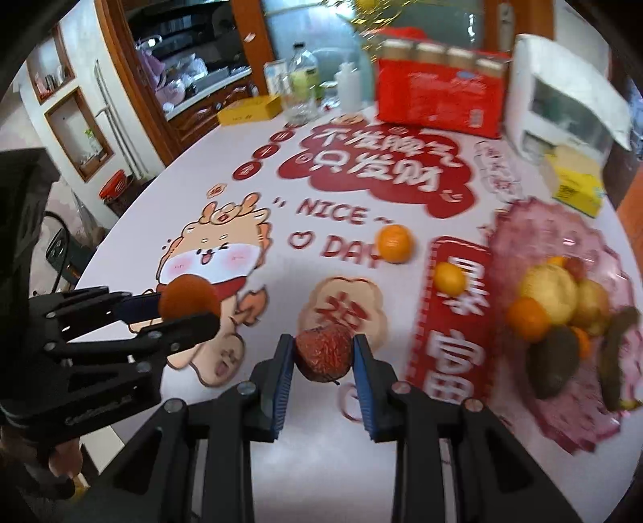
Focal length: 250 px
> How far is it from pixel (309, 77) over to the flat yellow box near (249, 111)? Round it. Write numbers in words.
seven inches
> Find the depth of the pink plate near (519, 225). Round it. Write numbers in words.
eight inches
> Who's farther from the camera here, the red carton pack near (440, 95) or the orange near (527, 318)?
the red carton pack
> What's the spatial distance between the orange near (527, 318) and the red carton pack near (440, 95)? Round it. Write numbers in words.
eighteen inches
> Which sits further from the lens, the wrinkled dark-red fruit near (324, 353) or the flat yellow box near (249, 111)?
the flat yellow box
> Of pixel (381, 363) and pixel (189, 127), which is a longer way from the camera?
pixel (189, 127)
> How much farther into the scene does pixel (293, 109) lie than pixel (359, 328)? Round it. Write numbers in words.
ten inches
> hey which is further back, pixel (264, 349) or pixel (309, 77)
pixel (309, 77)
